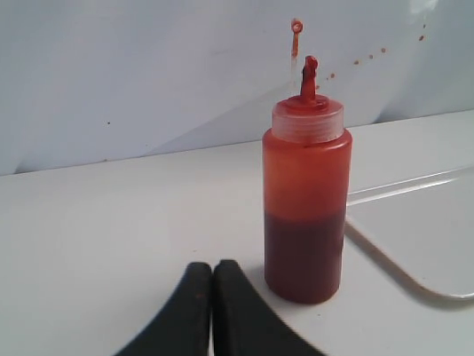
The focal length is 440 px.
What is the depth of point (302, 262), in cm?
35.9
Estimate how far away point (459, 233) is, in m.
0.459
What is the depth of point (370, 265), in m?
0.422
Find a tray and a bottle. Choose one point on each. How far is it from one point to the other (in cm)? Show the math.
Tray: pixel (427, 225), depth: about 47.4 cm
Bottle: pixel (307, 144), depth: about 30.9 cm
Gap across the image: about 18.0 cm
Depth gap = 47.4 - 30.9 = 16.5 cm
Distance = sqrt(gap across the image^2 + depth gap^2) = sqrt(18.0^2 + 16.5^2) = 24.4 cm
